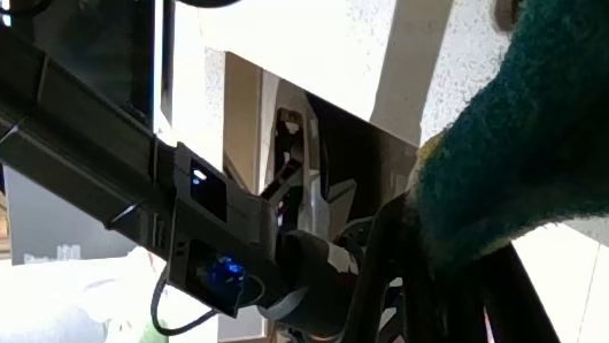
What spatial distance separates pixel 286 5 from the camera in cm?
87.8

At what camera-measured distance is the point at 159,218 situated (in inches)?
20.85

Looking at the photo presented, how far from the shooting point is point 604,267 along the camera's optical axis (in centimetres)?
149.2

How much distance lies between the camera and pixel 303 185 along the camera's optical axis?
2621mm

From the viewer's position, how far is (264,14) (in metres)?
0.952

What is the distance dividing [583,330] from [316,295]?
1.098 m

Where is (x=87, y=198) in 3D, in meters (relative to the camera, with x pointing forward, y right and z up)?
(0.501, -0.141, -0.019)

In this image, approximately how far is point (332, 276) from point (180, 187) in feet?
0.569

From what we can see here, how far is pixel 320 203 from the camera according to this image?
2.516m

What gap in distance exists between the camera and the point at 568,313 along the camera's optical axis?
1.576 m

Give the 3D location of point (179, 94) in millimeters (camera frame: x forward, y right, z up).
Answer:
(1473, -236, 143)

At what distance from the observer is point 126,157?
50.5 cm

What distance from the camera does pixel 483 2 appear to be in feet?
1.678

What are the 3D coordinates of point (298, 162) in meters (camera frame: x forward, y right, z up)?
(2.679, -0.019, 0.027)
